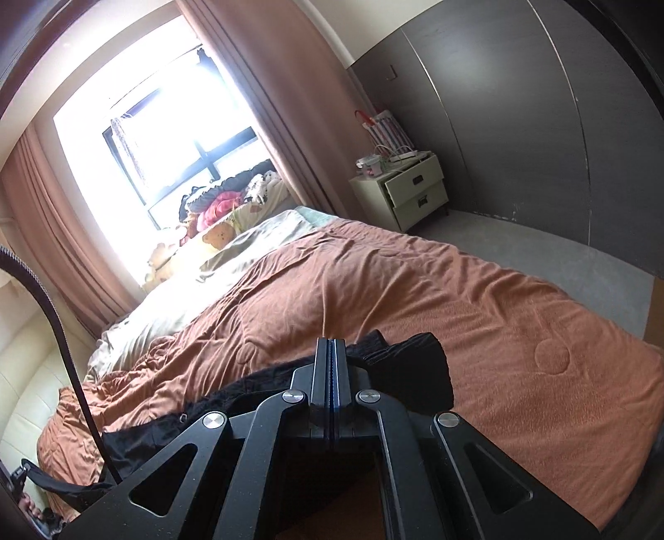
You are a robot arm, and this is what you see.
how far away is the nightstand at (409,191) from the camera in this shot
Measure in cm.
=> 121.3 centimetres
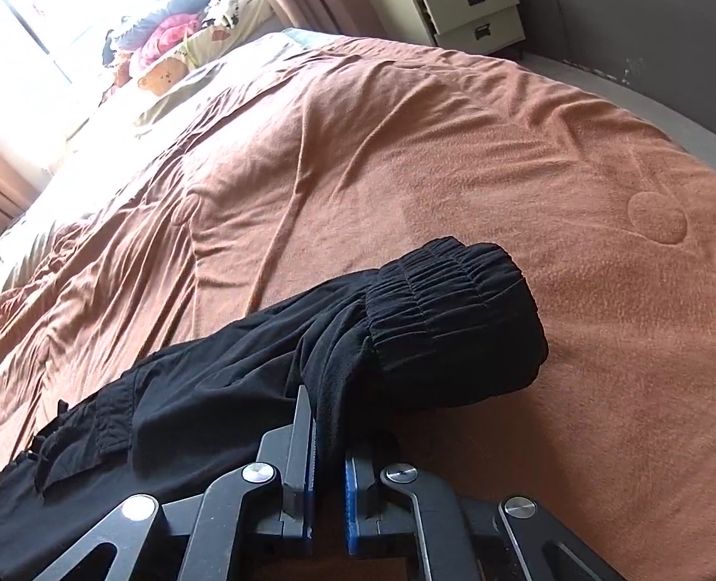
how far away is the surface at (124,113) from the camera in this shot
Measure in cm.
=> 120.0 centimetres
